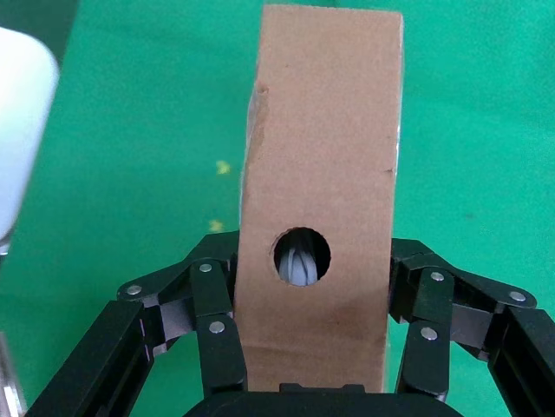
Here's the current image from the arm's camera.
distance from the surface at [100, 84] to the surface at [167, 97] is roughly 7.3 cm
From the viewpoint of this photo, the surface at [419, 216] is 40.2 cm away.
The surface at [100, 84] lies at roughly 40.5 cm from the camera.
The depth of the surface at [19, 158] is 40.2 cm.
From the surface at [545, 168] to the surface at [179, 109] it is 41.3 cm.
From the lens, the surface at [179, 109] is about 40.9 cm away.
